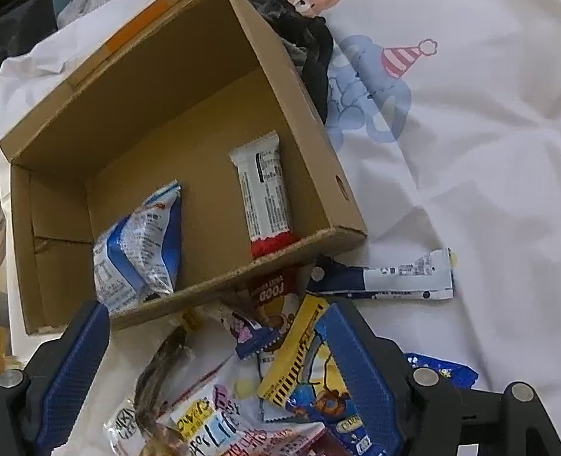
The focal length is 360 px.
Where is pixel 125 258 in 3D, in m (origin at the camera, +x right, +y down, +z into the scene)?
(-0.126, 0.026, 0.278)

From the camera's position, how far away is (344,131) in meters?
0.285

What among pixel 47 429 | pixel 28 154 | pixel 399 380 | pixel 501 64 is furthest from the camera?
pixel 28 154

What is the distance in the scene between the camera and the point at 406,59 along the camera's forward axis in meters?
0.261

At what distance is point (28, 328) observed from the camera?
0.842 ft

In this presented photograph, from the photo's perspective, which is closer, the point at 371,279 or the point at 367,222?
the point at 371,279

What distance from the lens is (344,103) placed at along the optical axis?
295 mm

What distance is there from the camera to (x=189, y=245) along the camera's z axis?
306 millimetres

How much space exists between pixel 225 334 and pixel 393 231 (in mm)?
144

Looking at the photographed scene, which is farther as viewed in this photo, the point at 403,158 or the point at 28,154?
the point at 28,154

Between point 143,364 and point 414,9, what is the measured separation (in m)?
0.400

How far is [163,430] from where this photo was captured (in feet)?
0.776

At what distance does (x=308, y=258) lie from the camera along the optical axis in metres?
0.226

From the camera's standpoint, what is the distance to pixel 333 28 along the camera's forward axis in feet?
1.062

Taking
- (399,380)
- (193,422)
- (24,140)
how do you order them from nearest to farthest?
(399,380)
(193,422)
(24,140)

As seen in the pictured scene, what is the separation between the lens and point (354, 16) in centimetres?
30.9

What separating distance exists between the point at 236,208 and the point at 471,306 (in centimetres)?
19.3

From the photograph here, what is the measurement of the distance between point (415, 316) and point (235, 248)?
0.489 ft

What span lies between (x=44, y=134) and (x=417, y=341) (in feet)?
1.135

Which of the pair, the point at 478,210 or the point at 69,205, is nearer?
the point at 478,210

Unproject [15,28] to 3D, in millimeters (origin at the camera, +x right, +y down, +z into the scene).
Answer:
(-577, -453, 560)

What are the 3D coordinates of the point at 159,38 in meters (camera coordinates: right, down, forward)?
(-0.085, -0.140, 0.231)

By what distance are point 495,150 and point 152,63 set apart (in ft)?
0.855
